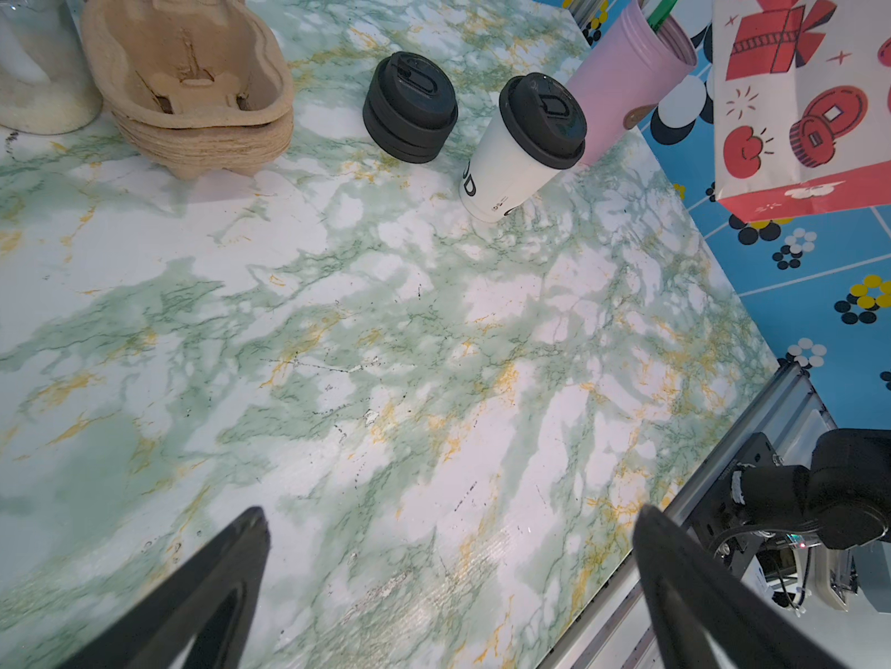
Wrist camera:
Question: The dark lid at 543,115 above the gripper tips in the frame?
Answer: Yes.

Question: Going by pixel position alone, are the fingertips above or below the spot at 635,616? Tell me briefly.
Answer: In the frame, the fingertips are above the spot at 635,616.

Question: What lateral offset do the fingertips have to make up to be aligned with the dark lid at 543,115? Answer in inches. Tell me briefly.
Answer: The TCP must translate sideways to align with the dark lid at 543,115, by 3.1in right.

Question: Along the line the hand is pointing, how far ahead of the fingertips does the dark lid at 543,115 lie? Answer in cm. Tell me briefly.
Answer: The gripper's remaining advance to be level with the dark lid at 543,115 is 27.0cm.

